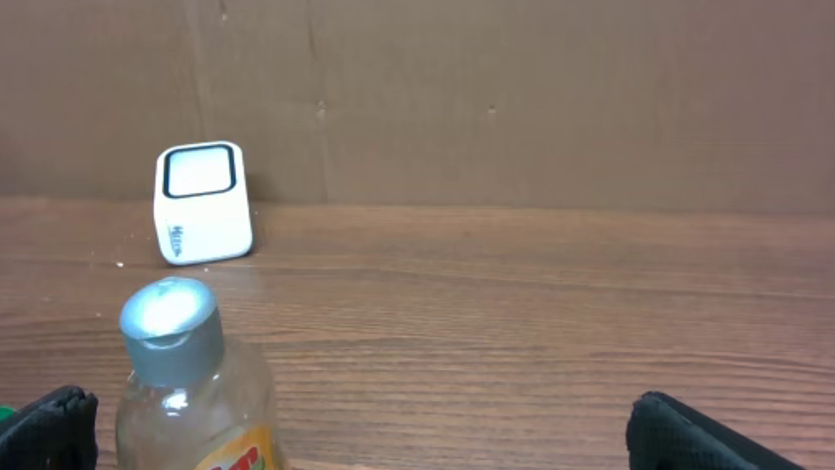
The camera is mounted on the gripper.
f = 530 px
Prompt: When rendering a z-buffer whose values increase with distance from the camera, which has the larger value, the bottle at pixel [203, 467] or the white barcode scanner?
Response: the white barcode scanner

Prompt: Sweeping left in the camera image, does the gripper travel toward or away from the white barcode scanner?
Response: toward

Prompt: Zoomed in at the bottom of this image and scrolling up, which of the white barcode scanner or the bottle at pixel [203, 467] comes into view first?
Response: the bottle

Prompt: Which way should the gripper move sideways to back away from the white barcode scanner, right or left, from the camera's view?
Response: right

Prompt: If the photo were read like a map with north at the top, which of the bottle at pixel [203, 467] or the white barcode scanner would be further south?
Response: the bottle

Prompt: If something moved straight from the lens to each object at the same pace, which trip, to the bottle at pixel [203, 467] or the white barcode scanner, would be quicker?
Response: the bottle

